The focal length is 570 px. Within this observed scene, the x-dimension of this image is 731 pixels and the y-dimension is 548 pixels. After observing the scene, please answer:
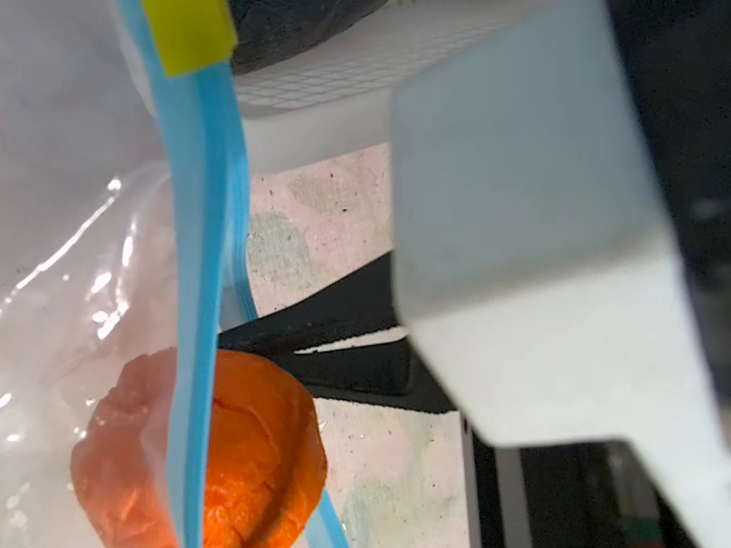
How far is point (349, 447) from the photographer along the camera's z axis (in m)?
0.331

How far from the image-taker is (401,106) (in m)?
0.065

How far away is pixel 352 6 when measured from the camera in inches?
10.24

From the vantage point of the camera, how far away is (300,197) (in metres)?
0.293

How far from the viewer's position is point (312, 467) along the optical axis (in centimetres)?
13.3

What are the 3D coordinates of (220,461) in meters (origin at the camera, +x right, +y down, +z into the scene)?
(-0.033, 0.039, 0.121)

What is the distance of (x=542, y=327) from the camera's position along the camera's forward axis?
0.175 ft

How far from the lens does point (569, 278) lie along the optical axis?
50 mm

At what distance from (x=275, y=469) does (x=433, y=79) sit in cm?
8.8

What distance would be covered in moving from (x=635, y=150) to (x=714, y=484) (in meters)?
0.036

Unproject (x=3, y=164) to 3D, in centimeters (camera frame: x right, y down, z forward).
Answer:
(-13.9, -4.1, 19.5)

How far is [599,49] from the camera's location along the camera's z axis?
0.060 meters

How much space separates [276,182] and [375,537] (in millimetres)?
210

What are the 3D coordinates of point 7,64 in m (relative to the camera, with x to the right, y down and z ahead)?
(-0.135, -0.076, 0.193)

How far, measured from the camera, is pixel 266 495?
0.400ft
